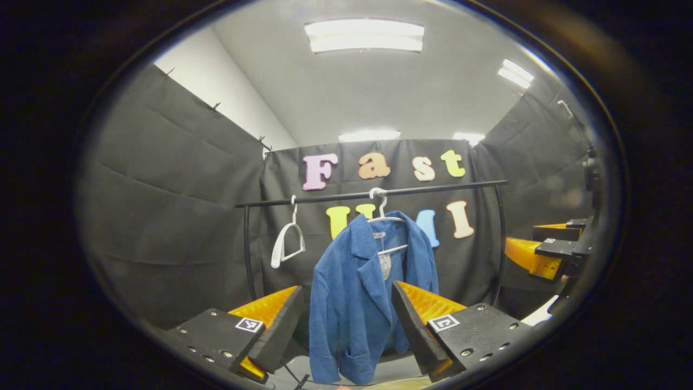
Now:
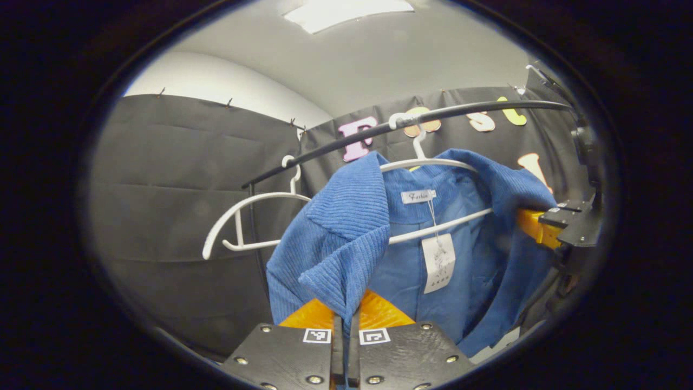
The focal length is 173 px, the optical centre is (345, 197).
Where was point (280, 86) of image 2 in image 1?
[258, 97]
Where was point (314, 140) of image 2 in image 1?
[278, 163]
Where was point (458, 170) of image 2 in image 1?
[397, 222]
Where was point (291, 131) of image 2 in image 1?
[258, 149]
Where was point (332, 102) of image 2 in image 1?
[296, 123]
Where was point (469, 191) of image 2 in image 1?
[402, 233]
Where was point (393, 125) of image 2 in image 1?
[371, 196]
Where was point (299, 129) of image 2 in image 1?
[265, 148]
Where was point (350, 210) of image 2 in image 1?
[357, 242]
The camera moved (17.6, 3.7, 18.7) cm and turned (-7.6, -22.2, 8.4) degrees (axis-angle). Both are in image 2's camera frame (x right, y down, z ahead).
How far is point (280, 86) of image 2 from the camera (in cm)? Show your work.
In image 1: (258, 97)
Lens distortion: too large to triangulate
Depth ≈ 185.3 cm
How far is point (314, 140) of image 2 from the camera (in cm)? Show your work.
In image 1: (278, 163)
Lens distortion: too large to triangulate
Depth ≈ 133.1 cm
